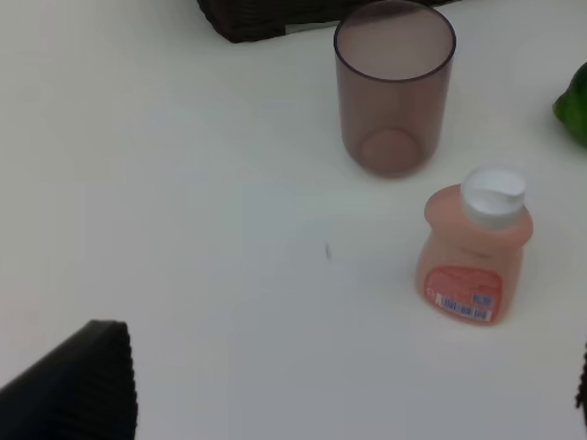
direct distance the mauve cup at (393,85)–the pink bottle at (477,251) (centimeters) = 10.1
the mauve cup - width (centimeters) = 6.3
the mauve cup measured length (centimeters) = 11.4
measured depth of the pink bottle (centimeters) = 33.0
